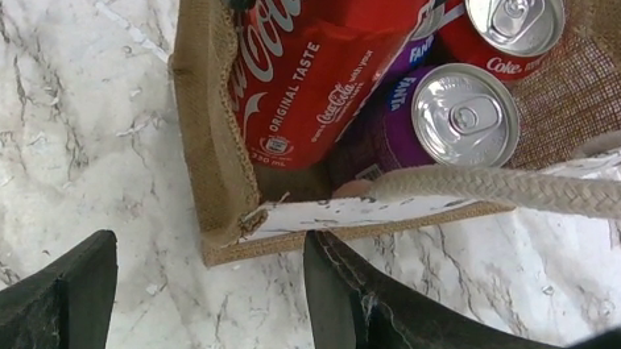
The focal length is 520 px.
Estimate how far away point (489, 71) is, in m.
0.257
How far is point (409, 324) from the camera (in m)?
0.080
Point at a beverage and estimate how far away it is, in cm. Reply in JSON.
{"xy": [505, 21], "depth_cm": 25.2}
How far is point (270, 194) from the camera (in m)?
0.333
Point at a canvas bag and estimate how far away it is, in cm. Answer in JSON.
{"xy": [591, 91], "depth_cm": 25.6}
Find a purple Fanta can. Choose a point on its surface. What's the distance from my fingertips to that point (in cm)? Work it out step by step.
Where the fingertips would meet: pixel (210, 240), depth ≈ 14.9 cm
Purple Fanta can: pixel (418, 52), depth ≈ 25.0 cm
Ahead = object depth - fingertip depth = 25.0 - 14.9 = 10.1 cm
Right of the fingertips ≈ 9.6 cm
Down from the fingertips ≈ -7.8 cm
Distance = sqrt(ahead^2 + right^2 + down^2) = sqrt(10.1^2 + 9.6^2 + (-7.8)^2) = 16.0 cm
